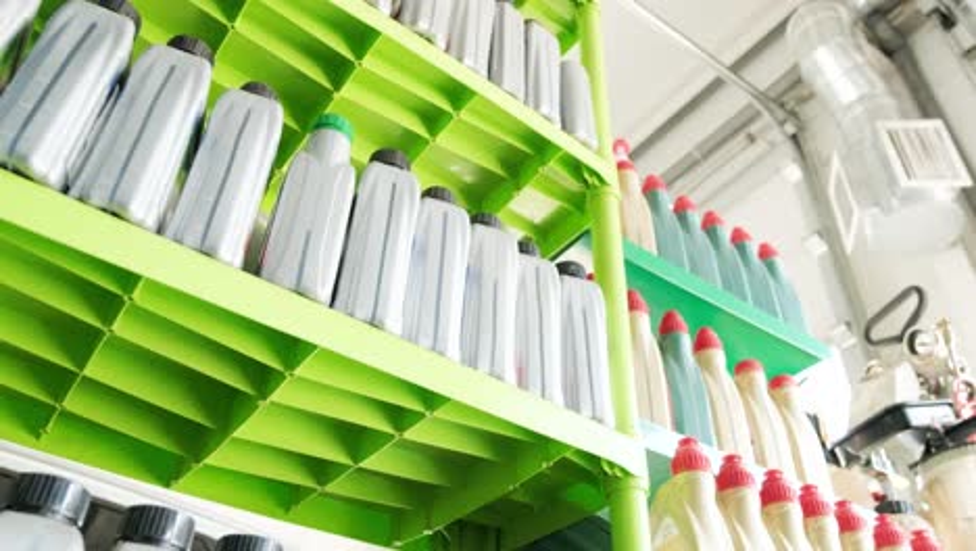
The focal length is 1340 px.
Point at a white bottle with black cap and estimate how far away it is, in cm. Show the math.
Location: (149, 134)
Edges: (111, 211), (192, 38)
Size in pixels = sqrt((192 - 111)^2 + (211 - 38)^2) = 191 px
Real size ≈ 21.8 cm
Depth = focal length * real size / size in pixels = 1340 * 21.8 / 191 = 152.9 cm
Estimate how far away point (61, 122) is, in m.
1.468
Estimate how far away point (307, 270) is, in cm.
156.7
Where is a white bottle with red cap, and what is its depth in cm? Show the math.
Location: (647, 366)
Edges: (632, 291), (660, 424)
Size in pixels = sqrt((660 - 632)^2 + (424 - 291)^2) = 136 px
Real size ≈ 21.2 cm
Depth = focal length * real size / size in pixels = 1340 * 21.2 / 136 = 208.9 cm
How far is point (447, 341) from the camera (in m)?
1.650
